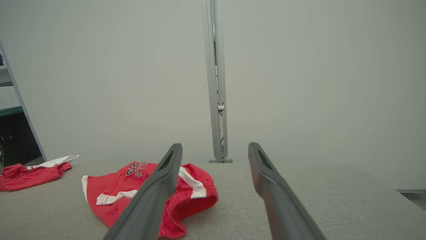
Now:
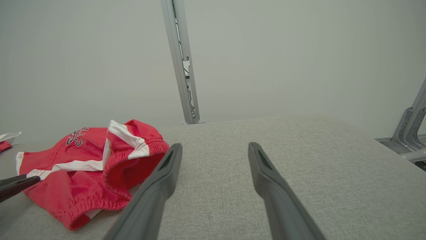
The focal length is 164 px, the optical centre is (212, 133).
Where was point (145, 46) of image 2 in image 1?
[188, 92]
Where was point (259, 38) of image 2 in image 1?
[286, 89]
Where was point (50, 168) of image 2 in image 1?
[115, 194]
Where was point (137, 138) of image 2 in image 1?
[198, 182]
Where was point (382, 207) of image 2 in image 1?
out of view
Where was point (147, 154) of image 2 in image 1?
[205, 195]
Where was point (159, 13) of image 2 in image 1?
[203, 68]
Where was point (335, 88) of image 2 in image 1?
[362, 136]
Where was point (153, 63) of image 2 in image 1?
[193, 105]
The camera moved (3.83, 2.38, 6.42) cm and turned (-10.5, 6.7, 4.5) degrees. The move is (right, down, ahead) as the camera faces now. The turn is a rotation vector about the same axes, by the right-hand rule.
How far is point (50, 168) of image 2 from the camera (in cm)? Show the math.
Same point in image 1: (115, 194)
Lens distortion: too large to triangulate
Depth ≈ 27.3 cm
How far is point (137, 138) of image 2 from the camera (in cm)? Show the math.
Same point in image 1: (198, 182)
Lens distortion: small
Without the rotation = (198, 182) rotated by (10.5, -6.7, -4.5) degrees = (182, 153)
Disparity in x = 182 - 137 = 45 px
Pixels from centre = 182 - 212 = -30 px
Depth = (focal length · move right - pixels from centre · move ahead) / disparity = (164 · 3.83 - (-30) · 6.42) / 45 = (628.12 - (-192.6)) / 45 = 820.72 / 45 = 18.2 cm
